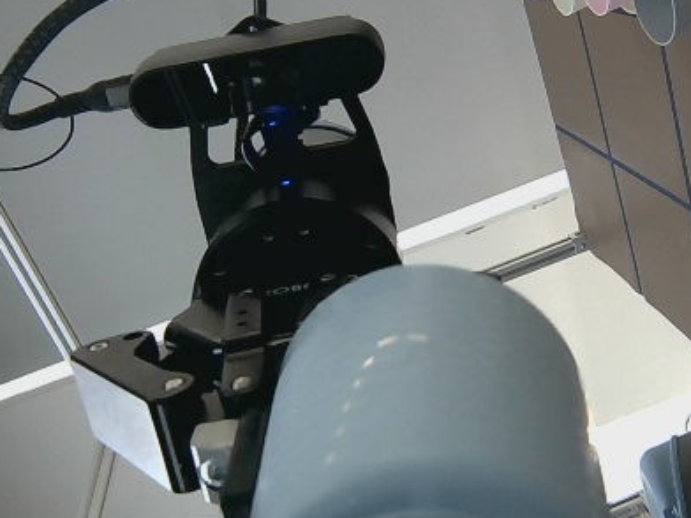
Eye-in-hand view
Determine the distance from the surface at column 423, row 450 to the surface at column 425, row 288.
0.044 m.
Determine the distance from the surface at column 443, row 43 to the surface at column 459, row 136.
0.250 m.
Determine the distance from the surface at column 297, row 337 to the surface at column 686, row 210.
0.938 m.
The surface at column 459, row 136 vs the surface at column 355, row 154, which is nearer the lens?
The surface at column 355, row 154.
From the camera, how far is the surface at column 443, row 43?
1.972 m.
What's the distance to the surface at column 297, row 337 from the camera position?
0.171 m.
